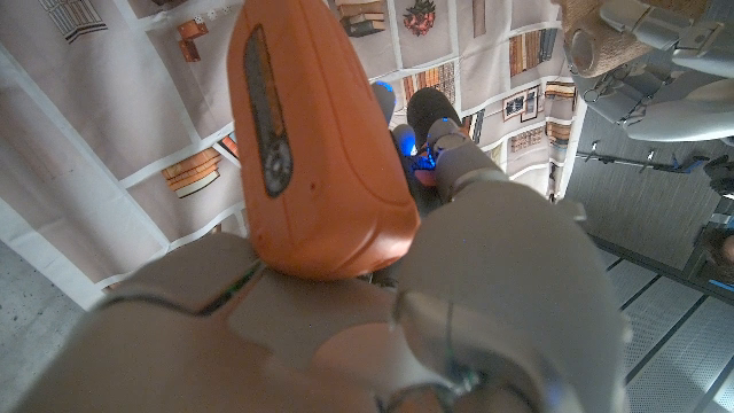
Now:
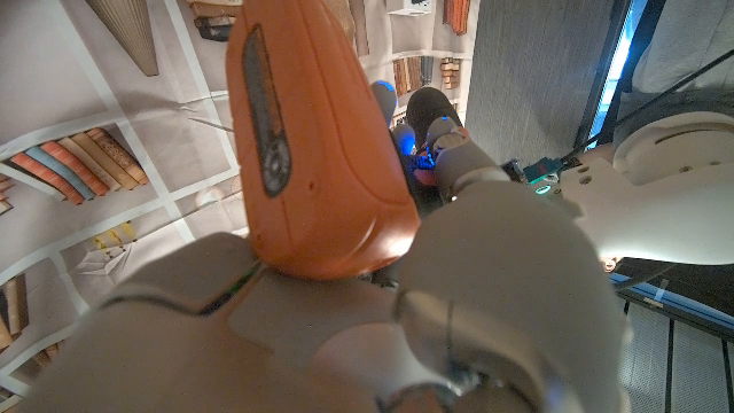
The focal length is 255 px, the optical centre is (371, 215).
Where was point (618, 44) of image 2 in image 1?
out of view
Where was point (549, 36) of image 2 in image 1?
out of view
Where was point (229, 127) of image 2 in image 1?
hidden
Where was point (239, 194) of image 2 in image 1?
hidden
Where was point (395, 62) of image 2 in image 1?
[512, 39]
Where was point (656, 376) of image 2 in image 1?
out of view
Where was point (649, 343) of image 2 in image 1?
out of view
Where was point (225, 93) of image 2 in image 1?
hidden
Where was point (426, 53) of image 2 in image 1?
[548, 25]
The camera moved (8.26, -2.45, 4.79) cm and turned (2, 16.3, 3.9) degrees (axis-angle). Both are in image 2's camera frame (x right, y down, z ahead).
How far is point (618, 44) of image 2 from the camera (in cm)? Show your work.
Same point in image 1: out of view, so can't triangulate
Depth ≈ 130.5 cm
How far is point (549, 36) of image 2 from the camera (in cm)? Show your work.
Same point in image 1: out of view, so can't triangulate
Depth ≈ 147.2 cm
